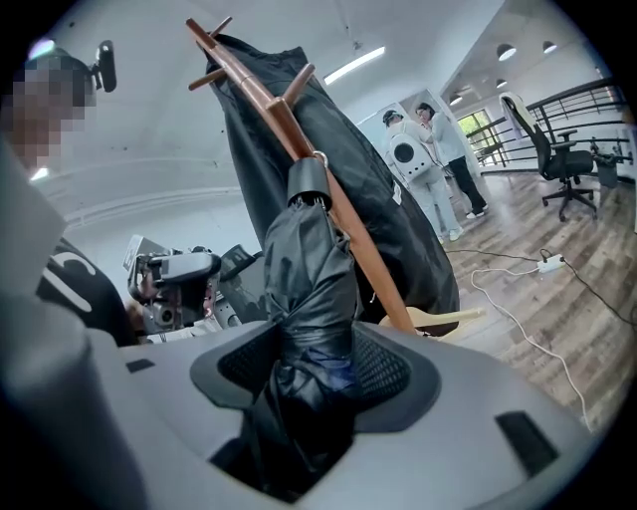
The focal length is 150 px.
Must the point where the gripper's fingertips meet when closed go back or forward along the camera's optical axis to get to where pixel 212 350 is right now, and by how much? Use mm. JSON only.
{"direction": "back", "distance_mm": 48}

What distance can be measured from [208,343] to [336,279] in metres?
0.088

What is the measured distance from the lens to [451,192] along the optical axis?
1.942 m

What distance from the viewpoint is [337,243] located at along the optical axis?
0.108 meters

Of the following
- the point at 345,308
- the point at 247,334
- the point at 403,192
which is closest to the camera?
the point at 247,334

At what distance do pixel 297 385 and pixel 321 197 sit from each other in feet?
0.484

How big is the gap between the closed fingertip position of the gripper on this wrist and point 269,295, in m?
0.036

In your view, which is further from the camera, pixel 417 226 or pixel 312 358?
pixel 417 226

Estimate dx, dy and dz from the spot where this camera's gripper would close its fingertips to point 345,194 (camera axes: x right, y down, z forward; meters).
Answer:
(0.043, -0.127, 0.079)

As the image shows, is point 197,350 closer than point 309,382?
Yes

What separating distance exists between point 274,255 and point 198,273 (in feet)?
0.370

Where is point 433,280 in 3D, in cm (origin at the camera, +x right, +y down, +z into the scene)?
(19.4, 4.8, 21.5)

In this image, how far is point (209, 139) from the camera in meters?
2.381

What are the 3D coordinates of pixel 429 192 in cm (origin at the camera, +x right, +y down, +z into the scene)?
(137.1, -72.7, 153.9)

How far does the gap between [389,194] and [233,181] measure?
4313 mm

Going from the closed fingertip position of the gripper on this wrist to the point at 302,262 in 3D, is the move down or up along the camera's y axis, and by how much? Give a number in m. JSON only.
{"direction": "up", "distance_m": 0.046}

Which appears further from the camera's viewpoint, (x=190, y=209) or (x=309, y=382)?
(x=190, y=209)

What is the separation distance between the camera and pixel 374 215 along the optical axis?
0.610 feet

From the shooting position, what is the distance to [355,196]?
0.182 metres

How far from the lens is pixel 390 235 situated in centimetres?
19.2

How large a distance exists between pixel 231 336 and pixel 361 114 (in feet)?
14.288

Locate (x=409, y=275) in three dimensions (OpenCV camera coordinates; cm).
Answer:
(14.0, 3.7, 20.9)

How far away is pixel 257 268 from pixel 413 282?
0.992 metres

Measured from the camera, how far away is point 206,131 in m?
2.144

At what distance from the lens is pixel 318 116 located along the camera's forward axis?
0.173m

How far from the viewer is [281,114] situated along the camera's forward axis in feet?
0.349

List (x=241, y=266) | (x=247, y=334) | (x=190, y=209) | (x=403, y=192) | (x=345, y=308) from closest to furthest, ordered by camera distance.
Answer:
(x=247, y=334)
(x=345, y=308)
(x=403, y=192)
(x=241, y=266)
(x=190, y=209)
